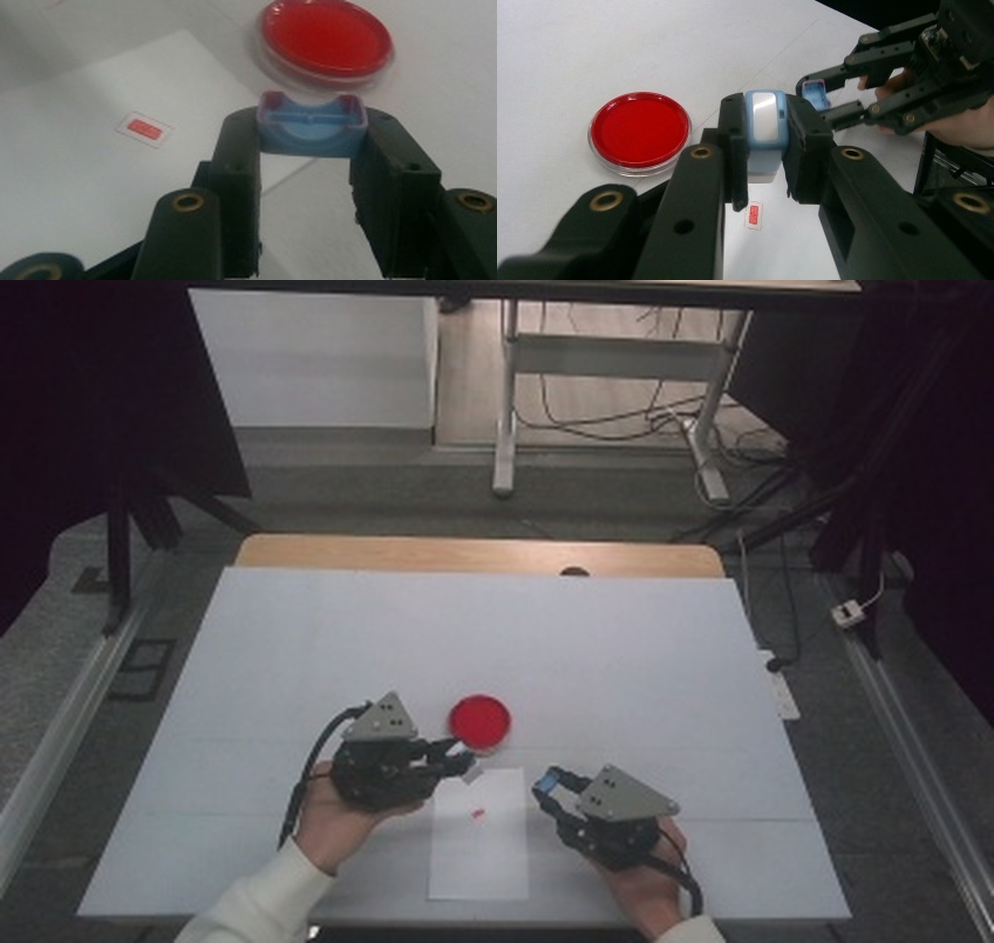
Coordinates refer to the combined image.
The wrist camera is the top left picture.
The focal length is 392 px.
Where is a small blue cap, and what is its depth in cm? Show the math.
Position in the image: (309, 124)
Edge pixels: (259, 123), (366, 126)
Apparent size = sqrt((366 - 259)**2 + (126 - 123)**2) = 107 px
Actual size ~ 2.3 cm
Distance from the camera = focal length * actual size / apparent size = 392 * 2.3 / 107 = 8.4 cm
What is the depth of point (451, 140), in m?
0.20
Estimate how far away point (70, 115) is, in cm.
16.9
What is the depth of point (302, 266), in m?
0.14
